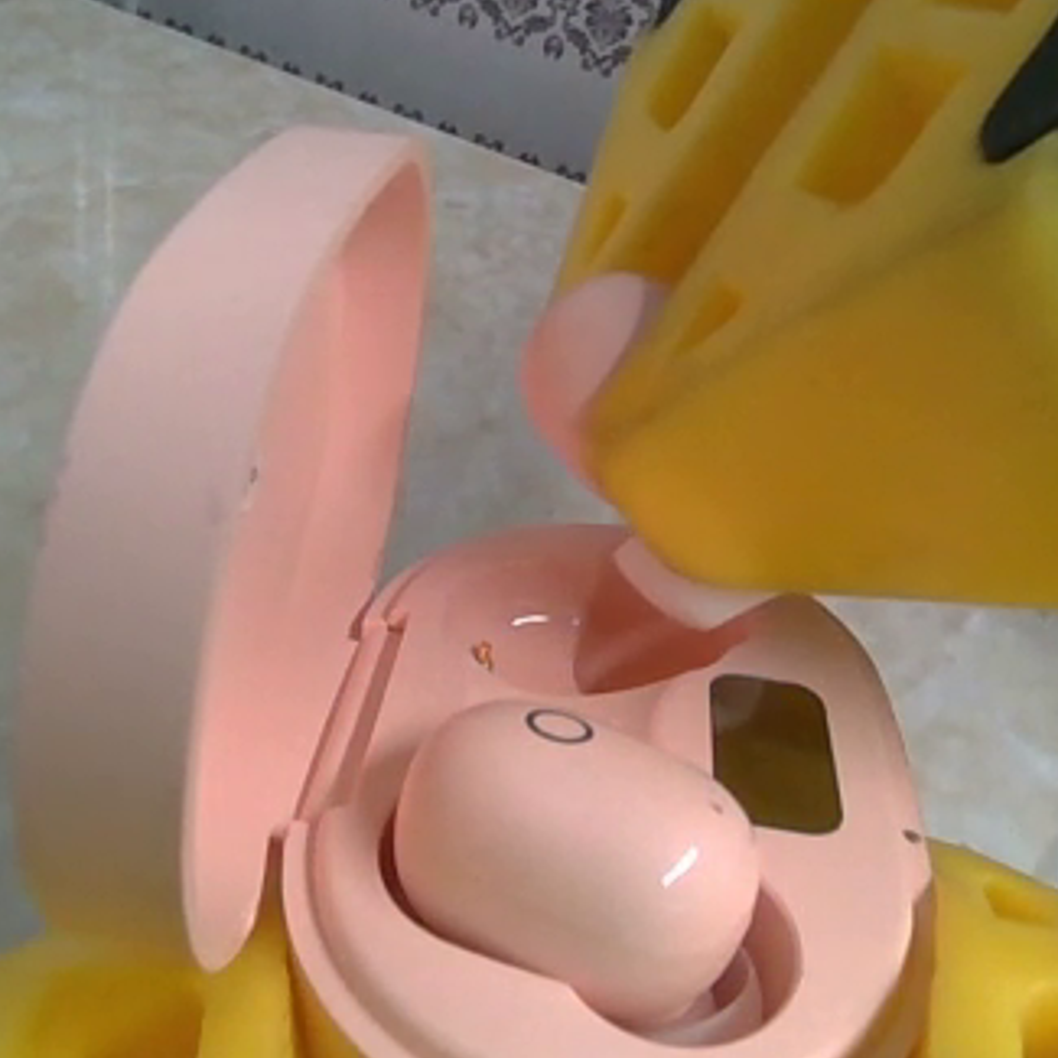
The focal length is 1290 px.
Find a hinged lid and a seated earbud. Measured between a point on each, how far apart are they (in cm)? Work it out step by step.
Hinged lid: at (232, 463), depth ≈ 5.4 cm
Seated earbud: at (564, 851), depth ≈ 6.8 cm
Difference across the image ≈ 2.5 cm
Depth difference = 6.8 − 5.4 = 1.4 cm
Total distance = √(difference across the image² + depth difference²) = √(2.5² + 1.4²) = 2.9 cm
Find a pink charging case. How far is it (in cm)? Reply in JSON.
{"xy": [167, 779], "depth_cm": 5.4}
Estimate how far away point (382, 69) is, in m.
0.838
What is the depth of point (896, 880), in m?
0.078
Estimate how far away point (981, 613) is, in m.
0.508
